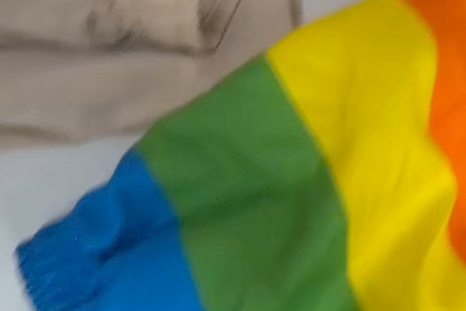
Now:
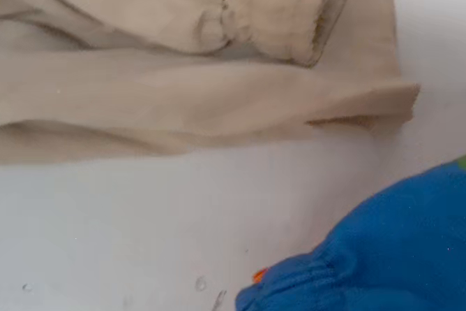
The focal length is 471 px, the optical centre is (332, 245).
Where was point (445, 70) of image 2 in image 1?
hidden
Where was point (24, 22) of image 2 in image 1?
out of view
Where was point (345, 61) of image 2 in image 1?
[244, 39]
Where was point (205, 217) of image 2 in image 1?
hidden
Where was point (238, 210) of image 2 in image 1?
hidden
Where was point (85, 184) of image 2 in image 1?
[3, 173]
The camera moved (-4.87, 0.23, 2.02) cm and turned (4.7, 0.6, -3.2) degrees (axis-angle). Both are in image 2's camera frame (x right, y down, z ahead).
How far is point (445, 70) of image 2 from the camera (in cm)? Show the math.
Match in image 1: hidden, so can't triangulate
Depth ≈ 26.0 cm
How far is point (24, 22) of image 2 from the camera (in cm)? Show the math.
Match in image 1: out of view, so can't triangulate
Depth ≈ 17.1 cm
